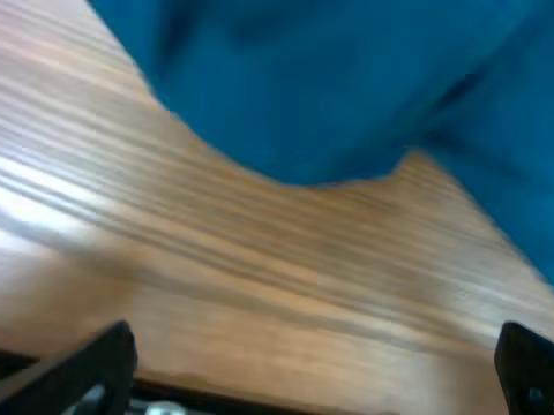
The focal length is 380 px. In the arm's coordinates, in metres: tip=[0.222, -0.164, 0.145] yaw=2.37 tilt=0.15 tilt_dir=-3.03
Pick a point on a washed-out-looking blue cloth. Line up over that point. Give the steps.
Washed-out-looking blue cloth: at (529, 87)
Spot straight below the gripper: (294, 181)
Error right in the picture ≈ 0.137 m
Error up in the picture ≈ 0.059 m
Picture right, in the arm's axes = (cos(yaw), sin(yaw)) = (cos(2.37), sin(2.37)) = (-0.717, 0.697)
Picture up, in the arm's axes = (-sin(yaw), cos(yaw)) = (-0.697, -0.717)
Move = error right · picture right + error up · picture up = 0.137 · (-0.717, 0.697) + 0.059 · (-0.697, -0.717) = (-0.139, 0.053) m
Target = tip + move = (0.222, -0.164) + (-0.139, 0.053) = (0.083, -0.111) m
Length of the move = √((-0.139)² + 0.053²) = 0.149 m
Lined up to begin with (within 0.02 m)? 0.149 ≥ 0.02, so no
